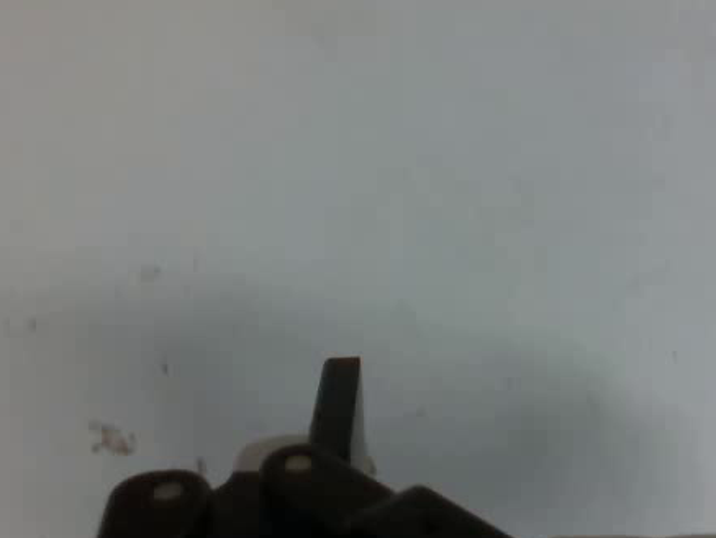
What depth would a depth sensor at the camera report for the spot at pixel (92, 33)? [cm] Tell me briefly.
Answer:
Looks like 32.7 cm.
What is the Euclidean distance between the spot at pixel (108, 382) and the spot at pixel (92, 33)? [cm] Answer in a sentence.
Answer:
It's about 11.2 cm.
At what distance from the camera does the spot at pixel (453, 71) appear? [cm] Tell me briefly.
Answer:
Around 30.4 cm.
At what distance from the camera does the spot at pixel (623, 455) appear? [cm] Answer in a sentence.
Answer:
I'd say 27.7 cm.
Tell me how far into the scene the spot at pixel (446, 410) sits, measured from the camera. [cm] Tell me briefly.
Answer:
28.8 cm, roughly.
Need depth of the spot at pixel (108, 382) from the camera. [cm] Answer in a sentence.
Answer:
The camera is 30.8 cm from the spot at pixel (108, 382).
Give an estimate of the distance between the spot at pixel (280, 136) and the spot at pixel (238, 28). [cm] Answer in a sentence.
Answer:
It comes to 3.9 cm.
